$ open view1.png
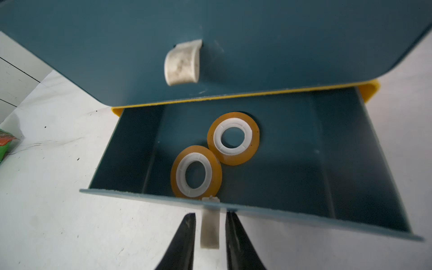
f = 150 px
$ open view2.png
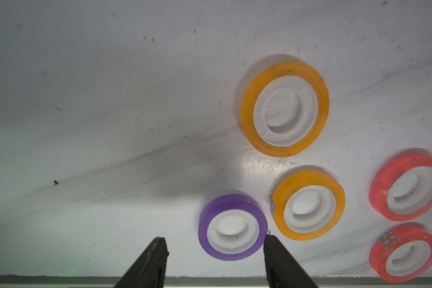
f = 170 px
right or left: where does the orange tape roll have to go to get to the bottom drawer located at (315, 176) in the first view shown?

right

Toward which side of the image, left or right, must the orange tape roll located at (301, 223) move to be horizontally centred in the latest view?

left

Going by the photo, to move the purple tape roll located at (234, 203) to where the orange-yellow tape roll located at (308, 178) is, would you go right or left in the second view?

right

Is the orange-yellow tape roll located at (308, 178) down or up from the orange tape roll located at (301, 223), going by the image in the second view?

up

